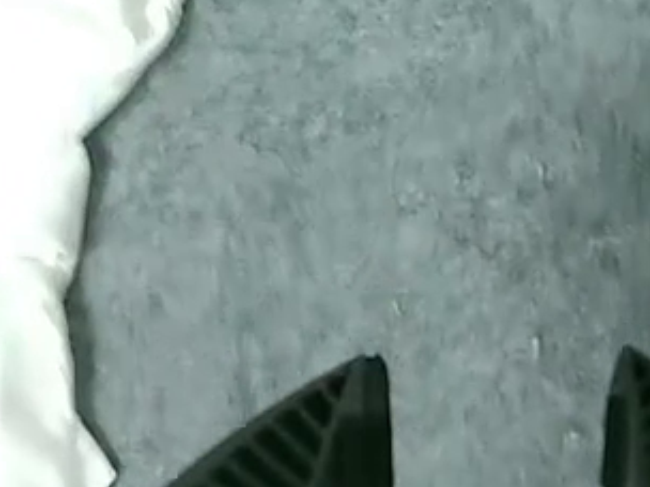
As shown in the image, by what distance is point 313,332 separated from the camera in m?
0.30

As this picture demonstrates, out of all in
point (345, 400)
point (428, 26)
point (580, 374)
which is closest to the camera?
point (345, 400)

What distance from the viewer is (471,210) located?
11.81 inches

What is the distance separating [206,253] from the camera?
12.58 inches

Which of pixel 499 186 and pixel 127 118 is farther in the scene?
pixel 127 118

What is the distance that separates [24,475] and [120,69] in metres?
0.13

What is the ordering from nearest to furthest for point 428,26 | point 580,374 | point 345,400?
point 345,400, point 580,374, point 428,26

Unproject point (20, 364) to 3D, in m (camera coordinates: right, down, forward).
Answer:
(-0.090, 0.036, 0.304)

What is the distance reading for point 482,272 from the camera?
0.968 feet

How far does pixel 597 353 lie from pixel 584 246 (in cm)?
3.3

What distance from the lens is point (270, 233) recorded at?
315 millimetres

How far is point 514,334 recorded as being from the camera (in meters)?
0.29

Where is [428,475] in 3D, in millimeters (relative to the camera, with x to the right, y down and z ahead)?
(31, 69, 286)

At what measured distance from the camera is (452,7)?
1.040 feet

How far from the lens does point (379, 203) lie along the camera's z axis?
0.31 meters

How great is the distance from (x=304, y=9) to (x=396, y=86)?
43 mm

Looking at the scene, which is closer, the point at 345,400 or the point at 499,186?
the point at 345,400

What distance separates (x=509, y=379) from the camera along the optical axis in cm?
28.6

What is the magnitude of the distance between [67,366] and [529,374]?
0.463ft

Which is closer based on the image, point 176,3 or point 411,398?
point 411,398

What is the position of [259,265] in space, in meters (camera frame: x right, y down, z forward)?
(-0.021, 0.007, 0.314)

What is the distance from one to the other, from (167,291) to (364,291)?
0.06m

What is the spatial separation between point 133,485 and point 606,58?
19.9cm
